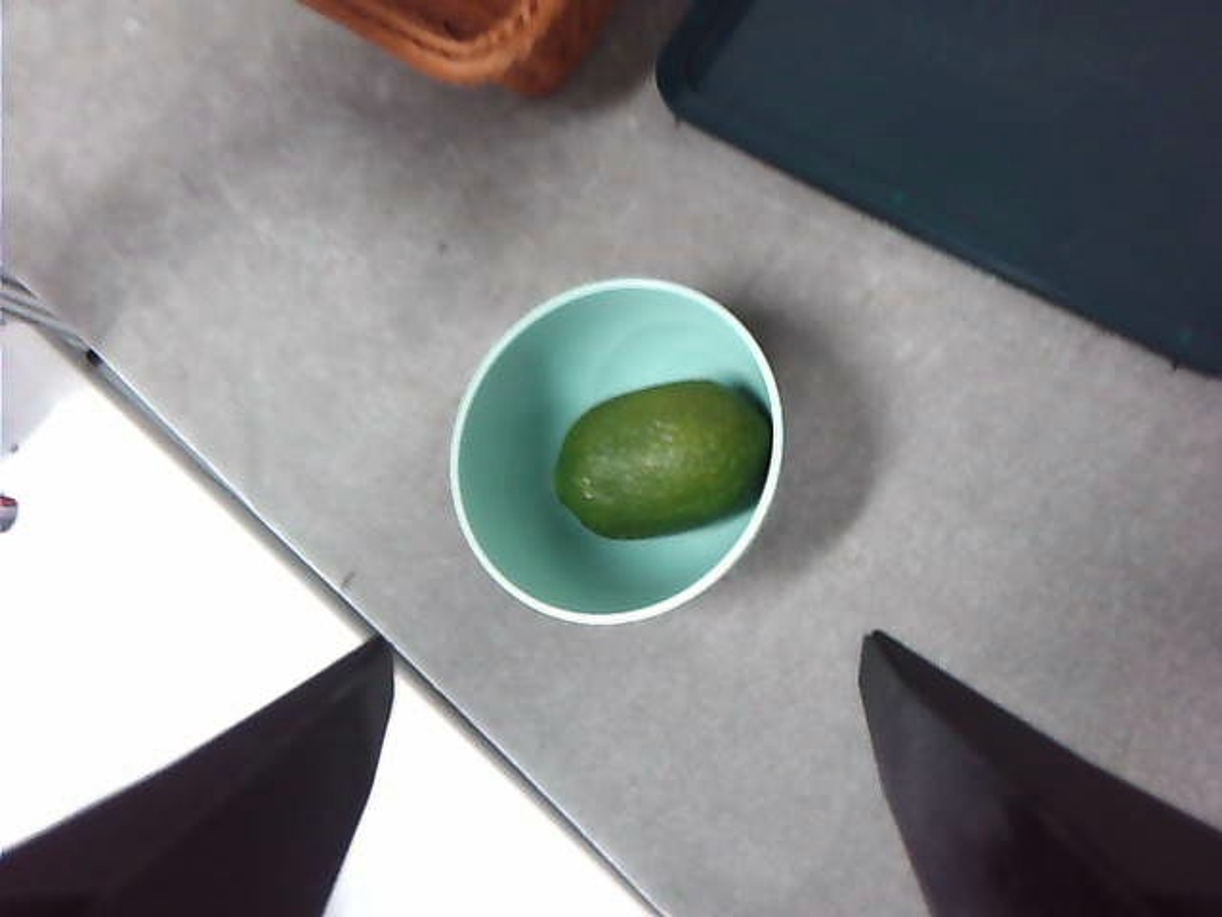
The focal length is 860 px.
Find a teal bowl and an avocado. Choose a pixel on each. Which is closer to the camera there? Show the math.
Teal bowl: at (608, 339), depth: about 32.7 cm
Avocado: at (659, 459), depth: about 29.1 cm
Comparison: 29.1 < 32.7
Closer: avocado
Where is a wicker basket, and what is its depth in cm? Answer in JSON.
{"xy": [520, 42], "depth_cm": 33.4}
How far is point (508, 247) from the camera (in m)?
0.390
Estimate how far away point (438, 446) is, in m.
0.380
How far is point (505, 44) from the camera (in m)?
0.336
